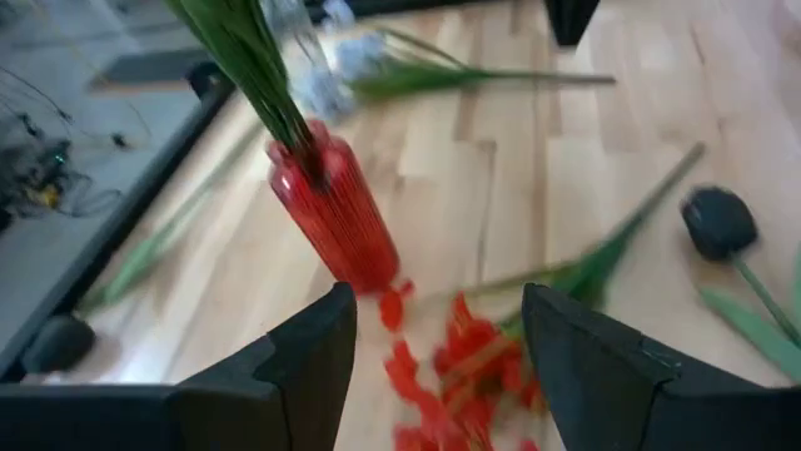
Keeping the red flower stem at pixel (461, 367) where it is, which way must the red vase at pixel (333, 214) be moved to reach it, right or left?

Right.

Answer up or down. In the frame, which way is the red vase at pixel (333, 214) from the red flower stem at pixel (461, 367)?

Up.

